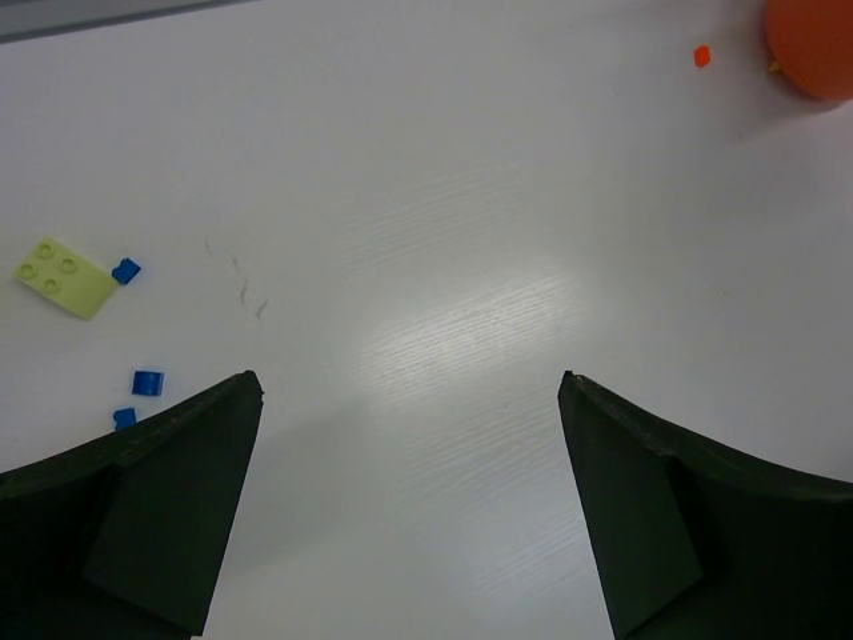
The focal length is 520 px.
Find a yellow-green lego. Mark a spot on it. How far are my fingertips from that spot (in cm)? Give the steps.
Where the fingertips would meet: at (407, 385), depth: about 14.9 cm
Yellow-green lego: at (63, 276), depth: about 32.8 cm
Forward = object depth - fingertip depth = 32.8 - 14.9 = 17.9 cm
Right of the fingertips: about -22.7 cm
Down from the fingertips: about -4.6 cm
Straight-line distance = sqrt(forward^2 + right^2 + down^2) = sqrt(17.9^2 + (-22.7)^2 + (-4.6)^2) = 29.3 cm
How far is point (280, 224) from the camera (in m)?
0.382
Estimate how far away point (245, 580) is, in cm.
34.6
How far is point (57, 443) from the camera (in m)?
0.331
